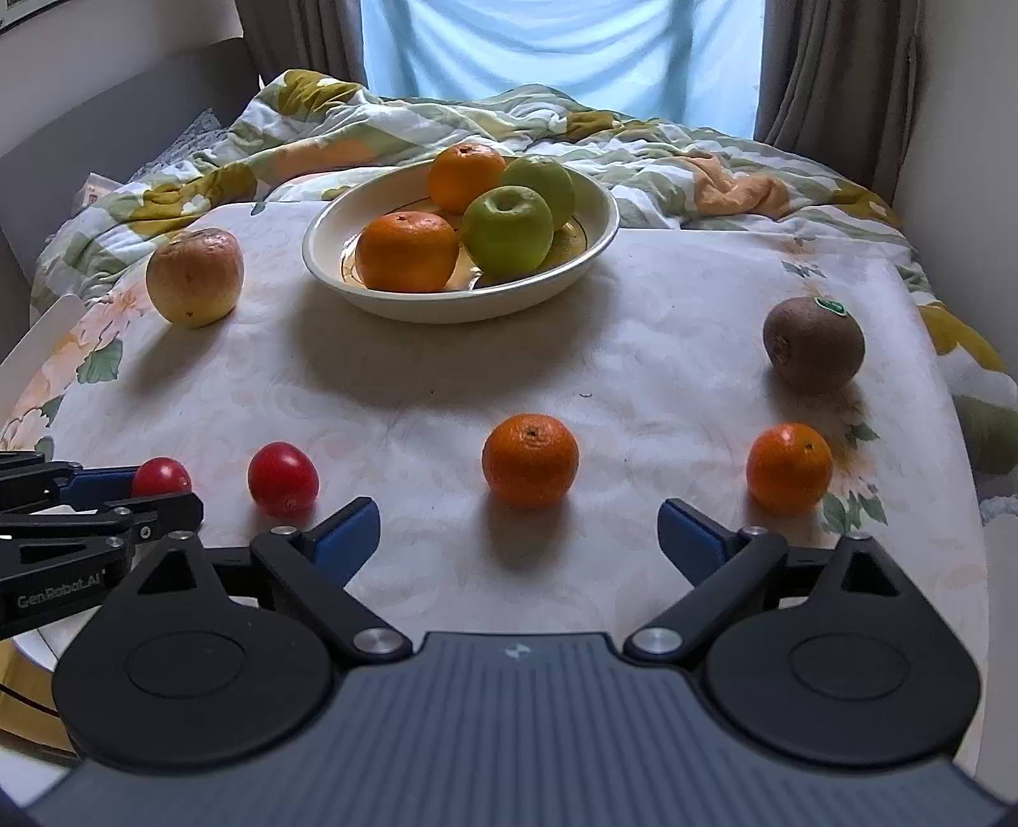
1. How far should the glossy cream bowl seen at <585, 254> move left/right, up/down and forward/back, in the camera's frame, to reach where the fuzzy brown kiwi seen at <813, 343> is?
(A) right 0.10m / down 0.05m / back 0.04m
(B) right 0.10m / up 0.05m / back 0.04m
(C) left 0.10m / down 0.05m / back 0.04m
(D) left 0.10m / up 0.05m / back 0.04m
A
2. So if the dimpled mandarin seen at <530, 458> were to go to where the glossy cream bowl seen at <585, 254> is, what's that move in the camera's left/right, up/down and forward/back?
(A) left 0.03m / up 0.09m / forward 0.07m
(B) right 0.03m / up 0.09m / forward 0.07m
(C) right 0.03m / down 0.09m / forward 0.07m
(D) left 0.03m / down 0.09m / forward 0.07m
B
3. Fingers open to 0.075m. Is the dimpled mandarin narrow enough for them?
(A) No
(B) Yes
B
